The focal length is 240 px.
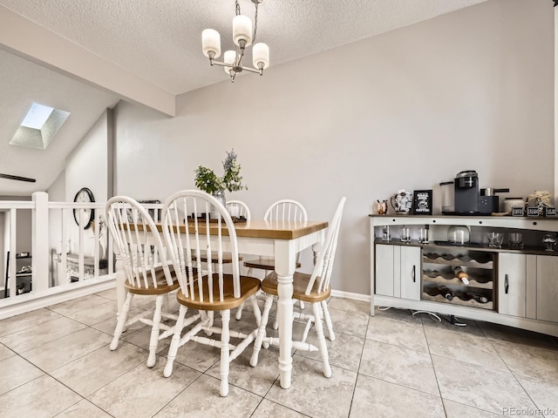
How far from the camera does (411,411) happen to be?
109 centimetres

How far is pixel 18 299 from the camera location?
2.09 m

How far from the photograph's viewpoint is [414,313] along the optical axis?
6.79 ft

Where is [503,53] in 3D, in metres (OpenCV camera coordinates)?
(1.83, -1.27, 1.92)

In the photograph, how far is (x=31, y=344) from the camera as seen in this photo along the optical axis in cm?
162

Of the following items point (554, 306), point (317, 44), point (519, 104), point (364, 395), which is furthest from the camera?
point (317, 44)

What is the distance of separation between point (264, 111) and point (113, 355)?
2.69 metres

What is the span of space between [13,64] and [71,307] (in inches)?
124

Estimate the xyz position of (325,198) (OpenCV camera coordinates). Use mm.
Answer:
(508, -109, 2568)

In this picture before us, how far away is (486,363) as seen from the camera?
56.1 inches

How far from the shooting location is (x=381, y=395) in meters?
1.18

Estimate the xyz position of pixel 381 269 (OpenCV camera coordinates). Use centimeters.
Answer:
(88, 52, 204)

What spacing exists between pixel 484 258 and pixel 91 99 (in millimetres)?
5570

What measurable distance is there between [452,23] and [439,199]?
5.09 ft

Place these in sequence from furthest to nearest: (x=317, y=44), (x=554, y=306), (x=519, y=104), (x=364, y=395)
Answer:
(x=317, y=44) → (x=519, y=104) → (x=554, y=306) → (x=364, y=395)

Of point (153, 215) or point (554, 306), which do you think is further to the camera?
point (153, 215)

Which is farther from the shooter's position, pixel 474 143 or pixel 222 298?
pixel 474 143

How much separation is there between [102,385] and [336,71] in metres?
3.12

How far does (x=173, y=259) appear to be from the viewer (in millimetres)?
1259

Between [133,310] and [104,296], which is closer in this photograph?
[133,310]

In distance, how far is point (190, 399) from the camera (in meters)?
1.16

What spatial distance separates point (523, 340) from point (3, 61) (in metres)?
5.94

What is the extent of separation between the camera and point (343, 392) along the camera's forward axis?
121cm
